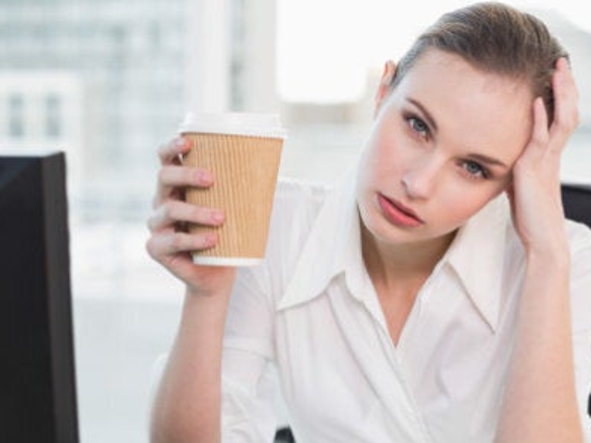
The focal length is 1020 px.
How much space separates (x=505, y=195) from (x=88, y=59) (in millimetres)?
1764

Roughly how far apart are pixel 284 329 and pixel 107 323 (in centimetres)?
166

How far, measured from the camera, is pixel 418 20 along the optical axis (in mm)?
2479

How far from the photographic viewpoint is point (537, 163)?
1.23m

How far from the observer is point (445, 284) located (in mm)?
1387

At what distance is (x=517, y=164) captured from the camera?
1.23 metres

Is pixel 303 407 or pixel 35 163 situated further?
pixel 303 407

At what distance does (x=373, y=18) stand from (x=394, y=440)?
1.41 meters

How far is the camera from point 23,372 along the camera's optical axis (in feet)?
2.41

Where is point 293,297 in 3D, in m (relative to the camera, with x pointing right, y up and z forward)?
(0.00, -0.10, 1.39)

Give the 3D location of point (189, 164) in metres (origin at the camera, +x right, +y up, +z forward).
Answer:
(-0.10, 0.05, 0.93)

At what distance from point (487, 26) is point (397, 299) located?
1.32 ft

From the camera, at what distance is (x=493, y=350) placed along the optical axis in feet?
4.44

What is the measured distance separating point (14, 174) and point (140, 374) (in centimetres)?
228

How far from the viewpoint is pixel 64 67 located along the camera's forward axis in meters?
2.95

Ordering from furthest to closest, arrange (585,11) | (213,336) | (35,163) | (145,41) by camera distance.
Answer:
(145,41), (585,11), (213,336), (35,163)

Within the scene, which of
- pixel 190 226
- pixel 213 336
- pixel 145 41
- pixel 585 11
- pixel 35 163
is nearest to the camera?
pixel 35 163

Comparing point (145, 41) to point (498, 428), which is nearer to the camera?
point (498, 428)

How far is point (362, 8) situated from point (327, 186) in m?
1.12

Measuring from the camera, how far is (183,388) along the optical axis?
125 cm

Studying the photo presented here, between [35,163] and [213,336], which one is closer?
[35,163]

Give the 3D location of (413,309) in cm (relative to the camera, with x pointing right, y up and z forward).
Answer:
(16, -12, 138)

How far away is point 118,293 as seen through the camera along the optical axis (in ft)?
9.72
